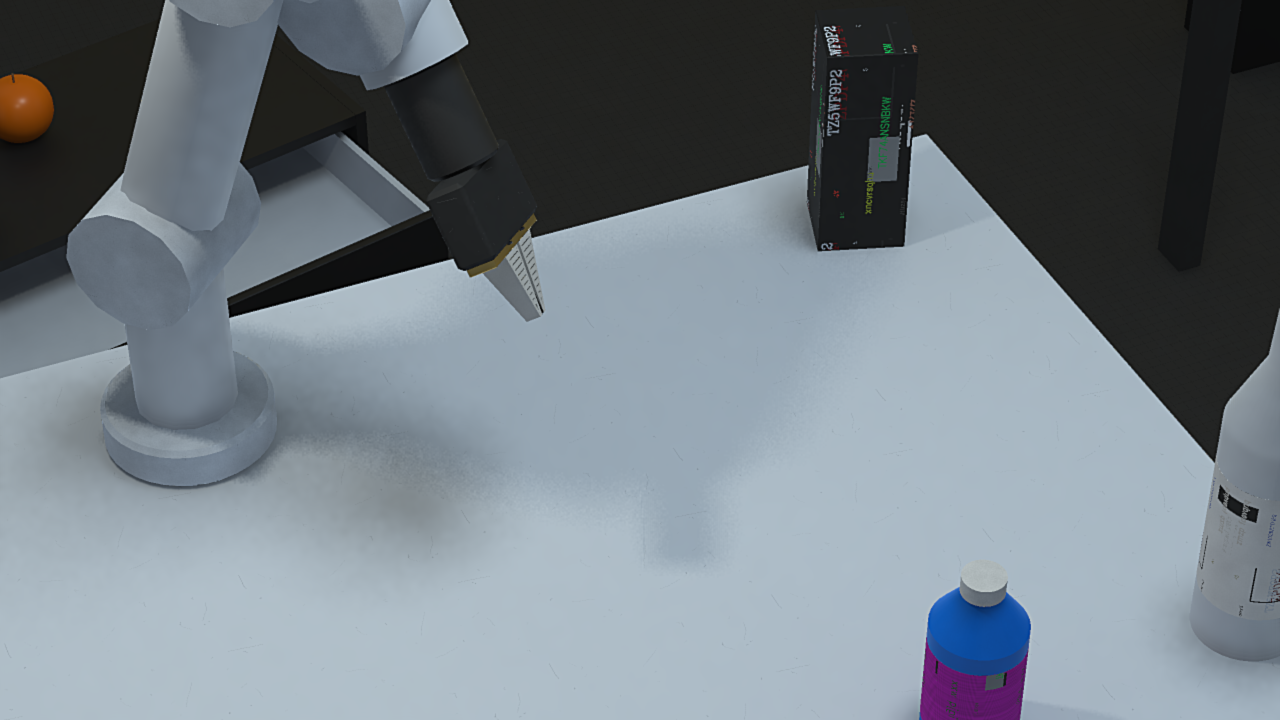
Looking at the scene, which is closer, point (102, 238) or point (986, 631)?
point (986, 631)

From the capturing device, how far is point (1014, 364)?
2.26m

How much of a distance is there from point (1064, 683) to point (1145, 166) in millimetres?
1965

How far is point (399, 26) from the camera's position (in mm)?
1885

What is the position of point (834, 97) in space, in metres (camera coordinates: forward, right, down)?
(2.270, 0.151, -0.203)

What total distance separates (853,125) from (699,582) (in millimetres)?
421

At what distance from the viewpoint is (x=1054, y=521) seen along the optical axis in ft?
6.97

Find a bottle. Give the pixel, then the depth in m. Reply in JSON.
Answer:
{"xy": [976, 650], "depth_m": 1.880}

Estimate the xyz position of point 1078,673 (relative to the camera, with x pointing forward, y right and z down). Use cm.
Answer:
(200.7, 30.0, 21.5)

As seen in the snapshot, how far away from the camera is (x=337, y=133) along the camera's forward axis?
10.376 feet

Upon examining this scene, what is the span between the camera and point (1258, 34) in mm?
4000

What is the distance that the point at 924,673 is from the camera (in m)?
1.93

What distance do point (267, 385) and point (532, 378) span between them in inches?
8.05

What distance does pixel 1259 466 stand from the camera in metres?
1.91

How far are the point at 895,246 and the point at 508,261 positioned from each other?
0.51 m

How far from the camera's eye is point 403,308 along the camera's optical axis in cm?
231.1

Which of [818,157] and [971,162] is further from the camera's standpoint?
[971,162]

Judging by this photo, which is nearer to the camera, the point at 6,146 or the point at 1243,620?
the point at 1243,620
